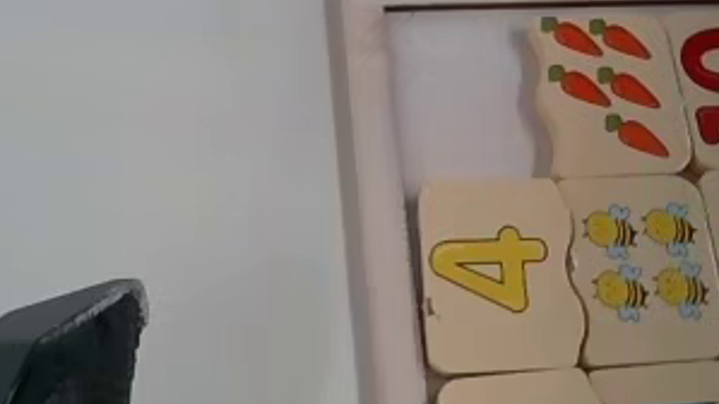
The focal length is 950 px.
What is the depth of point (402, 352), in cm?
16.7
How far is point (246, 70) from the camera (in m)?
0.185
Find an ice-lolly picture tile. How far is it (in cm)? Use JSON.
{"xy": [498, 299], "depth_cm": 17.0}
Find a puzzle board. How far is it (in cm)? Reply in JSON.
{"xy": [602, 138], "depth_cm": 18.3}
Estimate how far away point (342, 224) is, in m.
0.175
